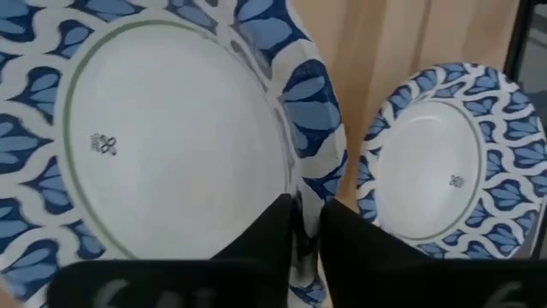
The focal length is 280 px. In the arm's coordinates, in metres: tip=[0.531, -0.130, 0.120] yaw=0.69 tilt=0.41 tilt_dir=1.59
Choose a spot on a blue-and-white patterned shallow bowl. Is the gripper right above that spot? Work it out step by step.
Blue-and-white patterned shallow bowl: pixel (171, 137)
Going straight down, the gripper lands at: (252, 176)
Error right in the picture ≈ -0.057 m
Error up in the picture ≈ 0.030 m
Picture right, in the arm's axes = (cos(yaw), sin(yaw)) = (cos(0.69), sin(0.69)) = (0.771, 0.637)
Picture up, in the arm's axes = (-sin(yaw), cos(yaw)) = (-0.637, 0.771)
Move = error right * picture right + error up * picture up = -0.057 * (0.771, 0.637) + 0.030 * (-0.637, 0.771) = (-0.063, -0.013) m
Goal = tip + move = (0.531, -0.130) + (-0.063, -0.013) = (0.468, -0.143) m
Distance to move = sqrt((-0.063)^2 + (-0.013)^2) = 0.064 m
Lined up (within 0.02 m)? 0.064 >= 0.02, so no
